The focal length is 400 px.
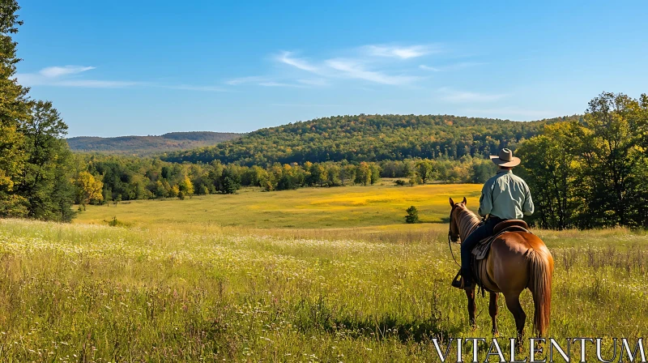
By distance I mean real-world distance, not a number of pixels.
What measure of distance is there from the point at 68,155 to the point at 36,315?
45.9 m

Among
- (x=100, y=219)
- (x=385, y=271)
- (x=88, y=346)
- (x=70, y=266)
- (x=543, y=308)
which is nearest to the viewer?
(x=88, y=346)

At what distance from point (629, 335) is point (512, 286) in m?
1.58

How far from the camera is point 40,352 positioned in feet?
13.1

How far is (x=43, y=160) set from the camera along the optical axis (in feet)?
135

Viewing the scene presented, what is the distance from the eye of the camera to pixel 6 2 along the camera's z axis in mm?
20844

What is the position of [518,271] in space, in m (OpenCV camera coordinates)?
(2.45, 1.13, 5.07)

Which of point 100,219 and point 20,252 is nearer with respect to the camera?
point 20,252

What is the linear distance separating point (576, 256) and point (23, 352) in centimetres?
1337

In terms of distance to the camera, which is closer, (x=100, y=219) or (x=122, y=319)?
(x=122, y=319)

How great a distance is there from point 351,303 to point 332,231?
98.3 ft

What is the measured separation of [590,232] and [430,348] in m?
25.5

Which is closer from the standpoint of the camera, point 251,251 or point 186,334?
point 186,334

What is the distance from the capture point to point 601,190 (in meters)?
36.9

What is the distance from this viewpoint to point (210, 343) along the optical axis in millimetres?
4477

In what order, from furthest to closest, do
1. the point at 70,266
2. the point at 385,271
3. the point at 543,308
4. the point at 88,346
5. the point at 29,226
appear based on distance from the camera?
the point at 29,226, the point at 385,271, the point at 70,266, the point at 543,308, the point at 88,346

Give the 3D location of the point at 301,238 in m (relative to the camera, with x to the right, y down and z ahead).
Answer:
(-1.30, 3.32, 23.44)

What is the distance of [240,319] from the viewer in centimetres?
521

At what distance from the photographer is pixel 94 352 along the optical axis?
418cm

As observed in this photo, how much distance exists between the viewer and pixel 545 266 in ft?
16.3

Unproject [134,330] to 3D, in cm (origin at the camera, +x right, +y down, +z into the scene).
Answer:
(-228, 179, 483)

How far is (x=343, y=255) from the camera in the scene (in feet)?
40.8

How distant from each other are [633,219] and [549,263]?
38.8 metres
